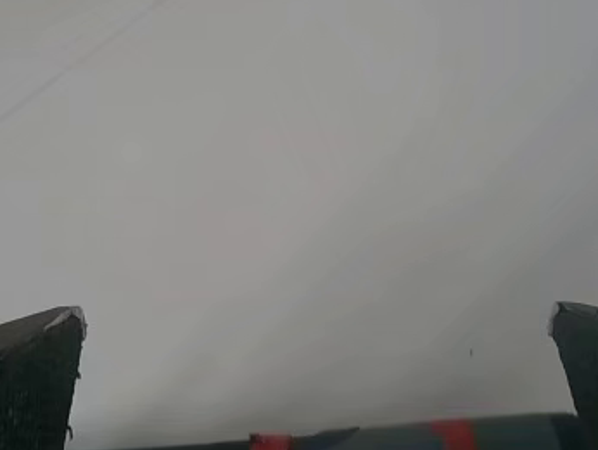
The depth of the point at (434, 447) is 12.6 cm.
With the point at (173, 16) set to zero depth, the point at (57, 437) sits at -17.8 cm.
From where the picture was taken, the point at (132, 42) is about 26.3 cm away.
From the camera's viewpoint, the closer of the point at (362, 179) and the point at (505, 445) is the point at (505, 445).
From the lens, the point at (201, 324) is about 19.1 cm away.
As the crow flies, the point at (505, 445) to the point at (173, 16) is 20.6 cm.
